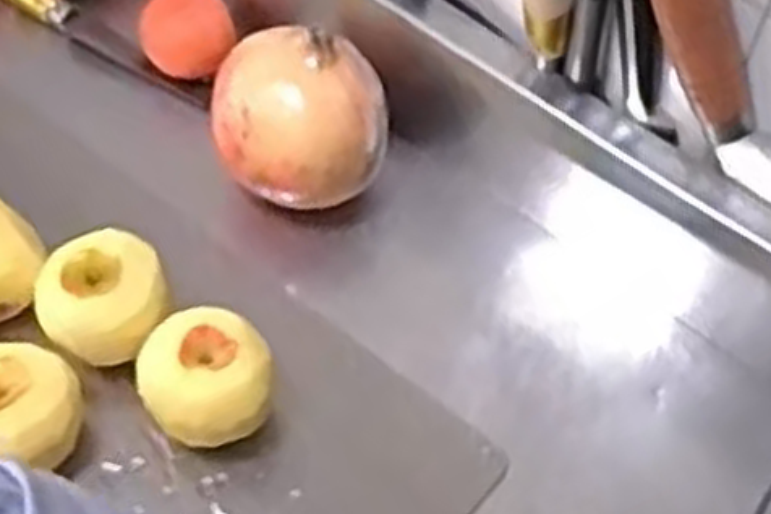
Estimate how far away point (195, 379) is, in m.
0.579
